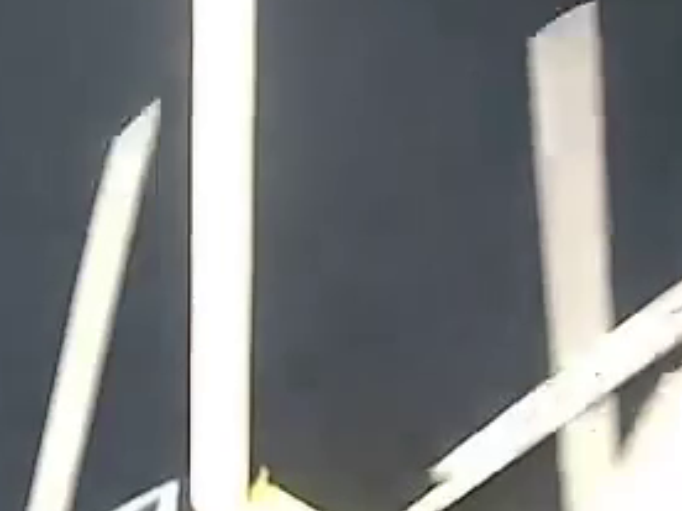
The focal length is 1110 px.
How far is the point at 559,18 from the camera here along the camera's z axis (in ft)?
1.37

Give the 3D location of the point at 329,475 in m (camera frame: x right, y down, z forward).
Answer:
(-0.003, 0.069, 0.347)

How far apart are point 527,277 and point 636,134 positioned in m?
0.07

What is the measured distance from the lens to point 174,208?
386 mm

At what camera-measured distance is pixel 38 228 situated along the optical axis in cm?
38.3

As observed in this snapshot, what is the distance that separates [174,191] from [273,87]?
0.174 ft

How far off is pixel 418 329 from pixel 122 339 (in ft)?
0.32

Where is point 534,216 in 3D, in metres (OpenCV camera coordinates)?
(0.065, -0.013, 0.385)

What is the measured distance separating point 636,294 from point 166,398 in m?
0.16

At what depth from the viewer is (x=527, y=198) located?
38.8cm

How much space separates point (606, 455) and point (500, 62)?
0.480 ft

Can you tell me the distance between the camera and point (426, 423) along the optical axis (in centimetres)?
35.5

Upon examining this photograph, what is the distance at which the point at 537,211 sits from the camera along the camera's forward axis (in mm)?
386

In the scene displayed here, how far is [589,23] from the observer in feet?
1.37

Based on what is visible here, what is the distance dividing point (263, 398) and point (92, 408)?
0.06 meters

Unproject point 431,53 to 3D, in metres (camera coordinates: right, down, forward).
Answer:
(0.032, -0.072, 0.412)

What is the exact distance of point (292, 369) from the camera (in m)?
0.36

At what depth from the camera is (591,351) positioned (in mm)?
365
